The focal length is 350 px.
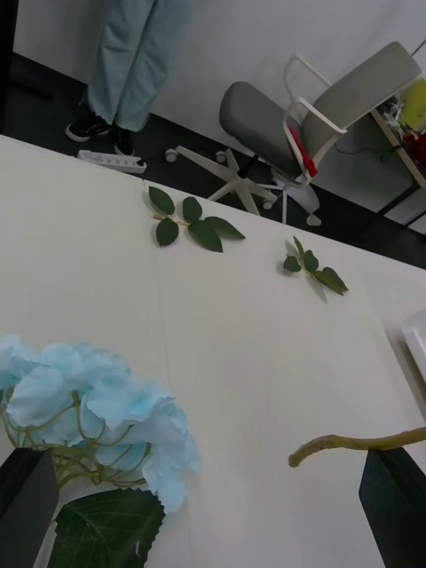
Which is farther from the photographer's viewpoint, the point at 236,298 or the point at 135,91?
the point at 135,91

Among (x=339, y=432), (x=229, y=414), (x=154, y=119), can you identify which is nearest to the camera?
(x=229, y=414)

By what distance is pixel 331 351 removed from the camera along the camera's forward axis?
0.497 m

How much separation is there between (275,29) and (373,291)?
1.642m

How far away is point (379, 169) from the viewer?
2606 millimetres

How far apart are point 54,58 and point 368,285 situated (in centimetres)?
176.4

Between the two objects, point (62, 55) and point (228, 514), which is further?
point (62, 55)

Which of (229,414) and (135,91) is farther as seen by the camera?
(135,91)

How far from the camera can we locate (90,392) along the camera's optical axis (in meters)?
0.215

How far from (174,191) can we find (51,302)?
0.249 m

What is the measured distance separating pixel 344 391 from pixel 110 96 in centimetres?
159.0

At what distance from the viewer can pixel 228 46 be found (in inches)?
68.03

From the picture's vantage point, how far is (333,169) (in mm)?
2543

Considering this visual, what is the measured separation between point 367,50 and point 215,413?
221.9 centimetres

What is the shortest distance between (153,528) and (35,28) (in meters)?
1.953

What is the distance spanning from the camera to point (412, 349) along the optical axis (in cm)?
58.8

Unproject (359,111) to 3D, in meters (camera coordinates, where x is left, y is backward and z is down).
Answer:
(-0.587, -1.362, -0.684)

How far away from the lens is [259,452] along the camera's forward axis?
0.347 m

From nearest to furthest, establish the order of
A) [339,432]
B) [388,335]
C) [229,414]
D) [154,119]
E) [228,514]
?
[228,514], [229,414], [339,432], [388,335], [154,119]

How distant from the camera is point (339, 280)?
0.606 metres

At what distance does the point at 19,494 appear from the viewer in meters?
0.083

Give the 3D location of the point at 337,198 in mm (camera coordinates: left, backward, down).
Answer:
(-1025, -2809, -697)

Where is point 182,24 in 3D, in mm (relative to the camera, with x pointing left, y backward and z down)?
(117, -1401, -1060)
